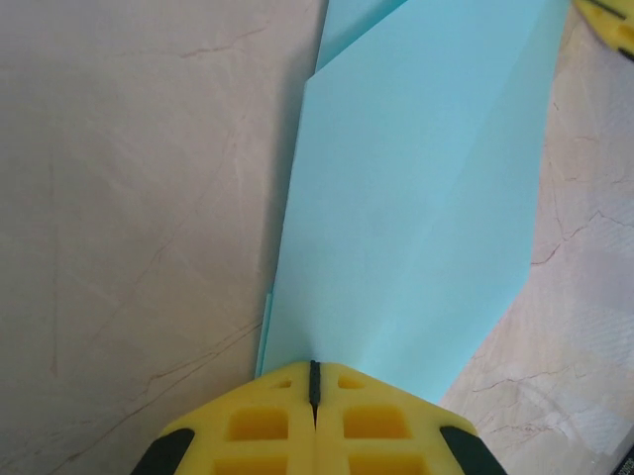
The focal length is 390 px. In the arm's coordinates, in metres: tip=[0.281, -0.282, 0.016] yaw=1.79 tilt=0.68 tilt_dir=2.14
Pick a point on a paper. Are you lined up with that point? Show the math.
Paper: at (403, 262)
Where the gripper would land if lowered straight down: (308, 381)
Gap right in the image ≈ 0.031 m
Gap up in the image ≈ 0.025 m
Image right, in the arm's axes = (cos(yaw), sin(yaw)) = (cos(1.79), sin(1.79)) = (-0.217, 0.976)
Image up, in the arm's axes = (-sin(yaw), cos(yaw)) = (-0.976, -0.217)
Move = gap right × image right + gap up × image up = 0.031 × (-0.217, 0.976) + 0.025 × (-0.976, -0.217) = (-0.031, 0.025) m
Target = tip + move = (0.281, -0.282) + (-0.031, 0.025) = (0.250, -0.257) m
Length of the move = √((-0.031)² + 0.025²) = 0.040 m
Lined up (within 0.02 m)? 0.040 ≥ 0.02, so no
